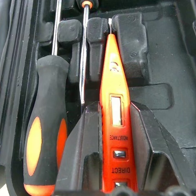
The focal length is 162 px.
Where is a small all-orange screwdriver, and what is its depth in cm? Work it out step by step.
Position in the image: (113, 106)
Edges: (101, 106), (130, 105)
Apparent span = √((130 − 101)² + (106 − 105)²) = 29 px
Real span ≈ 1.6 cm
Depth = focal length × real span ÷ apparent span = 162 × 1.6 ÷ 29 = 8.9 cm
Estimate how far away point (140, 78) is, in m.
0.112
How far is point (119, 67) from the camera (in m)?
0.105
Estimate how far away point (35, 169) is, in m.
0.092
